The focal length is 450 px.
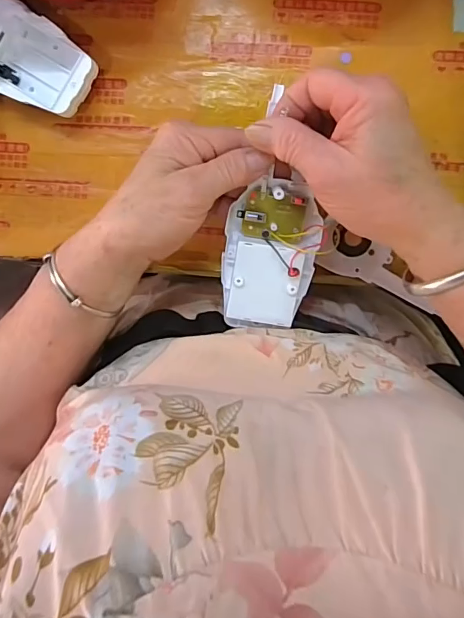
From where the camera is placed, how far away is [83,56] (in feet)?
0.964

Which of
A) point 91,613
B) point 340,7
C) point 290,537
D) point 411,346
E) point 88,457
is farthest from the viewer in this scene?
point 411,346

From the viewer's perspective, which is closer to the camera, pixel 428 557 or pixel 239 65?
pixel 428 557

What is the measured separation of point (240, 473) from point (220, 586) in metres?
0.044

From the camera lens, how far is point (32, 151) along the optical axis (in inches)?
13.45

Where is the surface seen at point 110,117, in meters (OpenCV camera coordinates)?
(-0.097, -0.154, 0.334)

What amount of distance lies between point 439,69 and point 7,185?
34.8 cm

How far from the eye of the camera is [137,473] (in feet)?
0.733

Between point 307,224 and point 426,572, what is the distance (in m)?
0.192

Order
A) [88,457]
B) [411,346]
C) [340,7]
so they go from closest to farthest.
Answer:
1. [88,457]
2. [340,7]
3. [411,346]

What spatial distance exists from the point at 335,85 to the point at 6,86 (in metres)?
0.241

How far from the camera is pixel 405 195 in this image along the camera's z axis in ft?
0.756

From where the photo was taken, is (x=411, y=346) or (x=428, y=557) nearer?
(x=428, y=557)

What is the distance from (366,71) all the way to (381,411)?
24.2 centimetres

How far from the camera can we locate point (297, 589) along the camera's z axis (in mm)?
201

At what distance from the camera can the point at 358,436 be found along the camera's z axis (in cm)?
23.5

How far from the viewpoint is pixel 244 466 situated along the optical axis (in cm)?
23.1

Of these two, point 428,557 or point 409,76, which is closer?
point 428,557

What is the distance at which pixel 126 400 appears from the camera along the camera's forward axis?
9.95 inches

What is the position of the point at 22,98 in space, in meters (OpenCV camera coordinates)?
(-0.155, -0.158, 0.308)

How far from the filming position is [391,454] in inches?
8.93

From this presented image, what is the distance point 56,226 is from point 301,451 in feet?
0.806

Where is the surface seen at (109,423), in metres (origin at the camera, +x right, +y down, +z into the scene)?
(-0.062, 0.054, 0.244)
